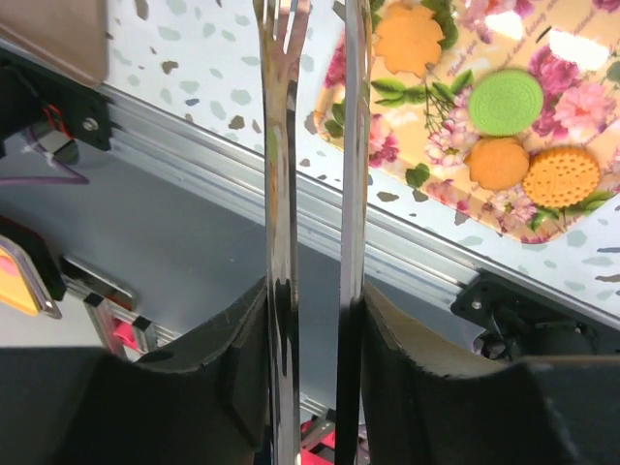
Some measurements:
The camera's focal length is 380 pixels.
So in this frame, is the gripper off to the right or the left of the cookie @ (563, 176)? left
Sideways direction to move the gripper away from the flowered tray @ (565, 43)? left
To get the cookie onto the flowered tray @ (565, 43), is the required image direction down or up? up
